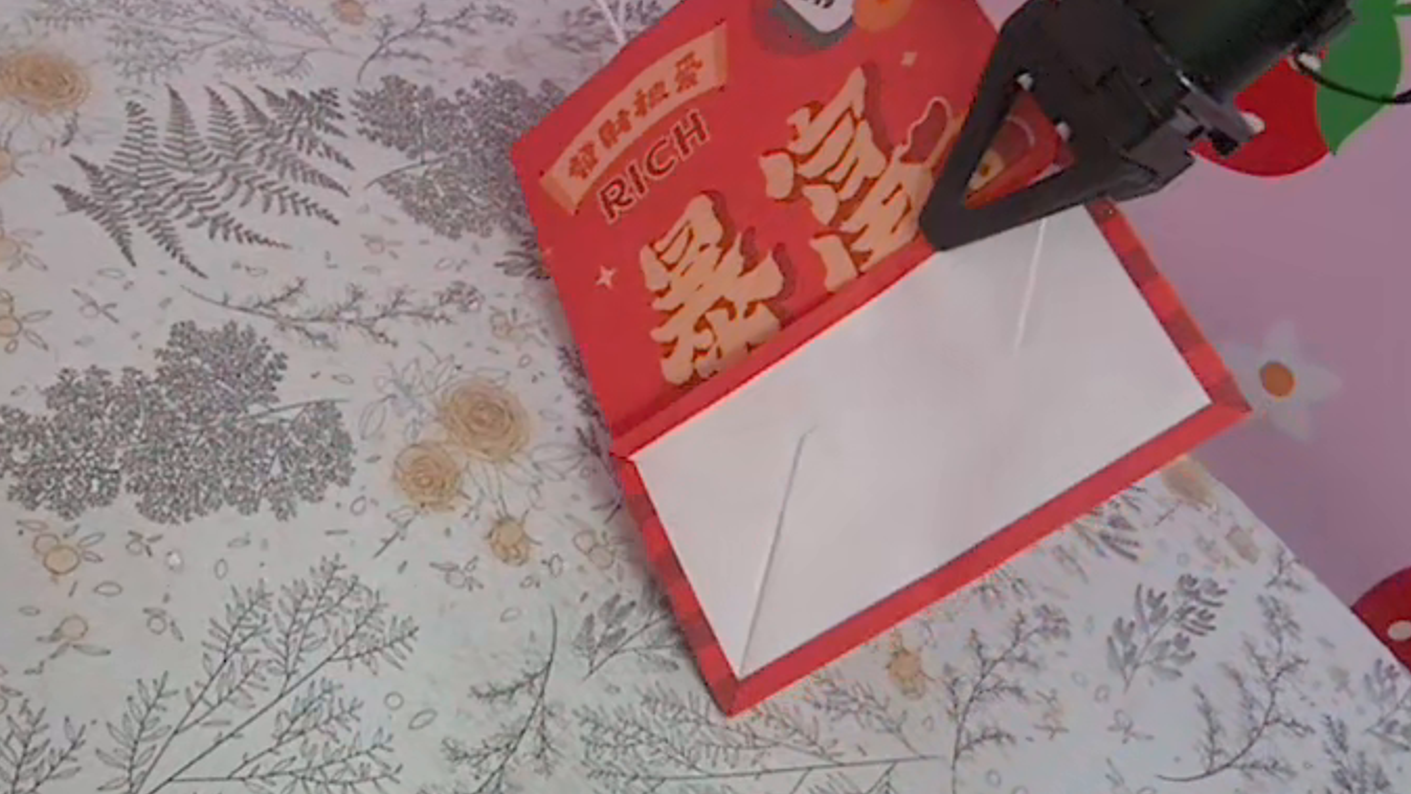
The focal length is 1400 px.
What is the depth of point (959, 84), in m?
0.513
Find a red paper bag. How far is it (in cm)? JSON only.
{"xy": [878, 407], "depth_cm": 50.8}
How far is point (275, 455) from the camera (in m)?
0.511
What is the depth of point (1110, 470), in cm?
46.5
